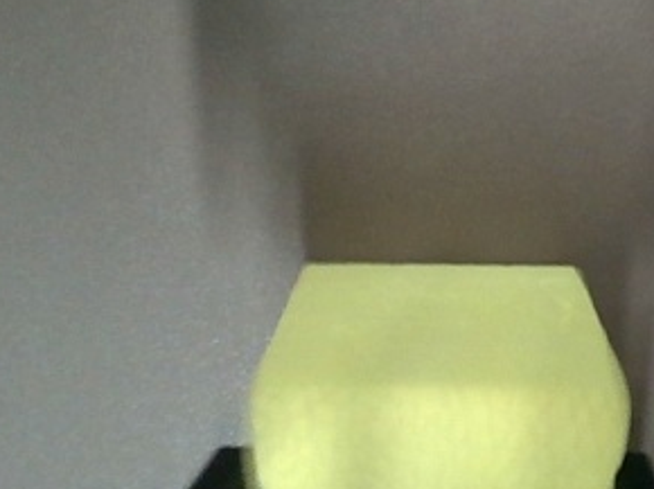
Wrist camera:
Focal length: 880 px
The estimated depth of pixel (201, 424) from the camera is 21 centimeters.
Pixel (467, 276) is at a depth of 18 centimeters.
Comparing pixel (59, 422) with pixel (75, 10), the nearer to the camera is pixel (75, 10).
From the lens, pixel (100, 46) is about 18 centimeters away.
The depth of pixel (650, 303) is 19 centimeters.
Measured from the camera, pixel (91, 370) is 21 centimeters away.
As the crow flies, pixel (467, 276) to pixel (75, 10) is 9 centimeters.
